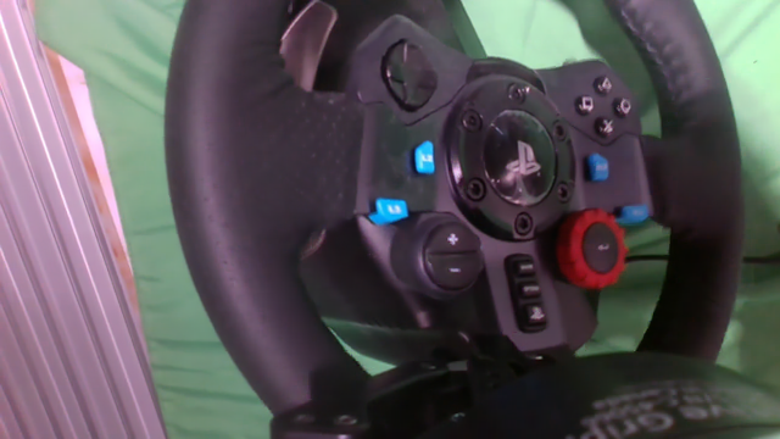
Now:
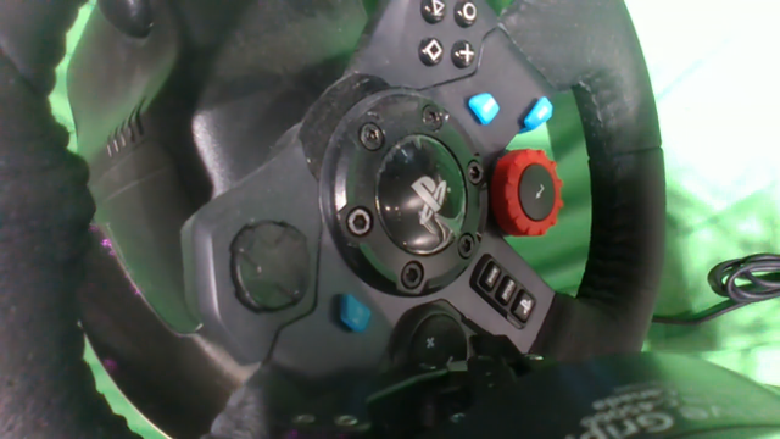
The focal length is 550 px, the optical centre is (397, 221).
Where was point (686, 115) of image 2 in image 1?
[757, 66]
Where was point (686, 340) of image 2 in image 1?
out of view
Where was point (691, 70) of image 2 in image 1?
[757, 24]
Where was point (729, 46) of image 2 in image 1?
out of view
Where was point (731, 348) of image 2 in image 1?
out of view
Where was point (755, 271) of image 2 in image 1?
out of view
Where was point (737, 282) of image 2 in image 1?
out of view
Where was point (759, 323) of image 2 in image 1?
out of view
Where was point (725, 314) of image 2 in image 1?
out of view
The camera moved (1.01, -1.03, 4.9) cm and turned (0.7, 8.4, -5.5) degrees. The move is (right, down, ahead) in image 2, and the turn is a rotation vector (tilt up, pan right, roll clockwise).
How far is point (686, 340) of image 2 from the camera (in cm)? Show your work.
Same point in image 1: out of view, so can't triangulate
Depth by eye ≈ 37.1 cm
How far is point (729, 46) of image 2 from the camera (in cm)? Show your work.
Same point in image 1: out of view, so can't triangulate
Depth by eye ≈ 31.3 cm
